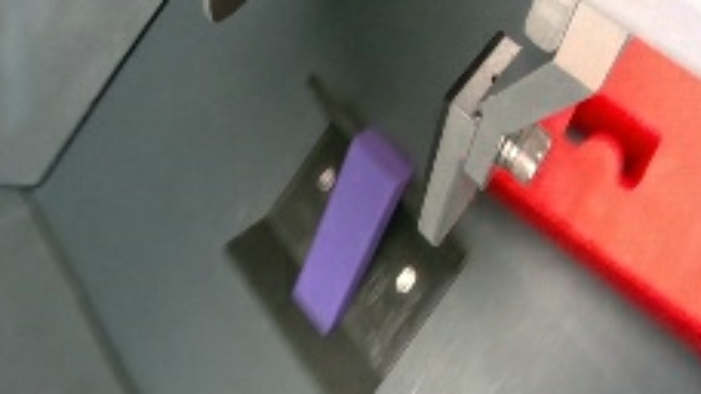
From the image, the width of the pale purple bar at x=373, y=180 is estimated at 3.3 centimeters.
From the look of it, the pale purple bar at x=373, y=180 is 26.4 centimeters from the camera.
